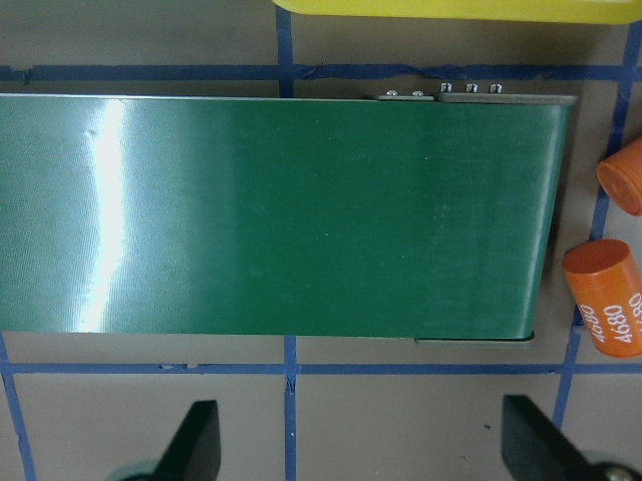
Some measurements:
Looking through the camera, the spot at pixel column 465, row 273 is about 29.5 cm away.
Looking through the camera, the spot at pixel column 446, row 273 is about 29.5 cm away.
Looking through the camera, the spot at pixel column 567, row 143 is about 33.8 cm away.
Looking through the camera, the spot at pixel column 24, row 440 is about 42.4 cm away.
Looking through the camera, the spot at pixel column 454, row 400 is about 41.1 cm away.
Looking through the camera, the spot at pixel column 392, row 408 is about 41.3 cm away.
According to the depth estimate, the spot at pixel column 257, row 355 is 39.6 cm from the camera.
